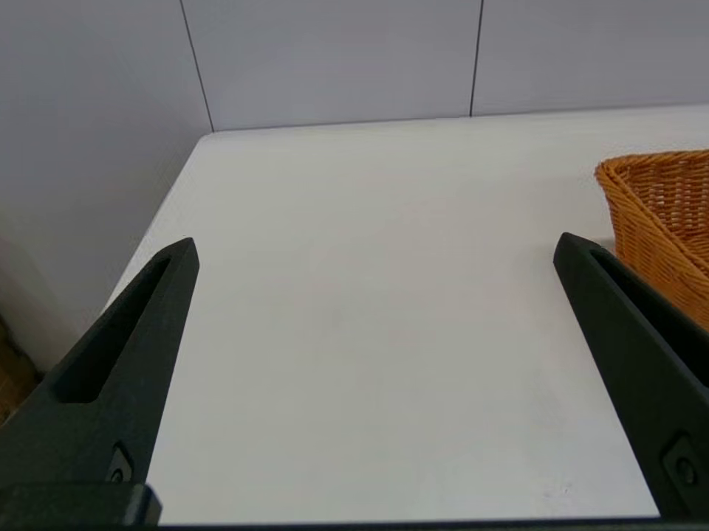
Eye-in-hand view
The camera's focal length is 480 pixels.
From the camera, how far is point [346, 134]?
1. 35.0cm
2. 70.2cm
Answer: 2
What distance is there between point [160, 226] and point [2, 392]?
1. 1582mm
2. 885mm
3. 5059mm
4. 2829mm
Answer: 2
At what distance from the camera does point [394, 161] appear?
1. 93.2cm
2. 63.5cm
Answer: 2
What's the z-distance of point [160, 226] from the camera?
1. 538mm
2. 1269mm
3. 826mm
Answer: 1
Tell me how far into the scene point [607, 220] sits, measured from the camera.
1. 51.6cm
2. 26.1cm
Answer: 1
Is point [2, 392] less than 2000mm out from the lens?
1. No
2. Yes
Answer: 2
